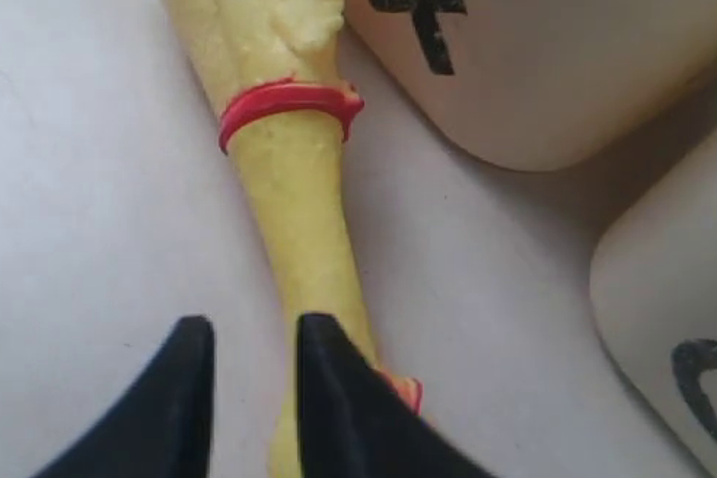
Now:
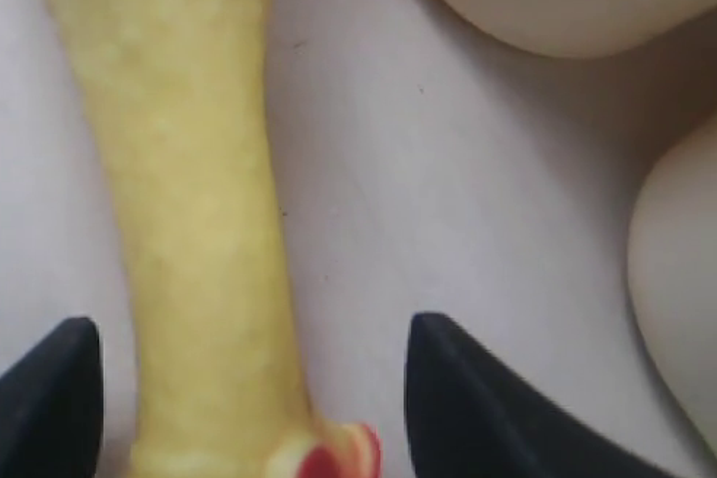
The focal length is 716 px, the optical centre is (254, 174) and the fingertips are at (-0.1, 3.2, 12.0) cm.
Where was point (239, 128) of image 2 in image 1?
[329, 215]
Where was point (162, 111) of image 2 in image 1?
[291, 209]
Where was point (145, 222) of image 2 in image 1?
[288, 262]
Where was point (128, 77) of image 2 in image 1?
[275, 195]
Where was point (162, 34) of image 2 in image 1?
[290, 174]
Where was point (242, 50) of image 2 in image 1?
[328, 177]
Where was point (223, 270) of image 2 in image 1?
[326, 281]
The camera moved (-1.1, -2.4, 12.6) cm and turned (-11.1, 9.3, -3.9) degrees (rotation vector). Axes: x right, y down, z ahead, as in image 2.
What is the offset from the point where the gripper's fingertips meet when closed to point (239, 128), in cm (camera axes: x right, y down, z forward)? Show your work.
Match in image 1: (329, 215)
Lens distortion: small
Without the rotation = (329, 215) rotated by (11.1, -9.3, 3.9) degrees = (214, 77)
Disparity in y = 77 - 128 = -51 px
Pixels from centre = 77 - 174 = -97 px
Depth = (focal length × move down - pixels from centre × move ahead) / disparity = (716 × (-2.4) - (-97) × 12.6) / (-51) = (-1718.4 - (-1222.2)) / (-51) = -496.2 / (-51) = 9.7 cm
Right of the camera = (x - centre x) × depth / focal length = (239 - 254) × 9.7 / 716 = -0.2 cm
Down from the camera = (y - centre y) × depth / focal length = (128 - 174) × 9.7 / 716 = -0.6 cm
From the fingertips = (right, down, depth) - fingertips = (-0.2, -0.6, 9.7) - (-0.1, 3.2, 12.0) = (-0.1, -3.8, -2.3) cm
Would closing now pinch that exact spot? no
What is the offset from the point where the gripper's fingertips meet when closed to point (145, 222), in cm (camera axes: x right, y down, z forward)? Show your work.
Match in image 1: (288, 262)
Lens distortion: small
Without the rotation = (288, 262) rotated by (11.1, -9.3, 3.9) degrees = (170, 121)
Disparity in y = 121 - 222 = -101 px
Pixels from centre = 121 - 174 = -53 px
Depth = (focal length × move down - pixels from centre × move ahead) / disparity = (716 × (-2.4) - (-53) × 12.6) / (-101) = (-1718.4 - (-667.8)) / (-101) = -1050.6 / (-101) = 10.4 cm
Right of the camera = (x - centre x) × depth / focal length = (145 - 254) × 10.4 / 716 = -1.6 cm
Down from the camera = (y - centre y) × depth / focal length = (222 - 174) × 10.4 / 716 = 0.7 cm
From the fingertips = (right, down, depth) - fingertips = (-1.6, 0.7, 10.4) - (-0.1, 3.2, 12.0) = (-1.5, -2.5, -1.6) cm
Would closing now pinch that exact spot? no
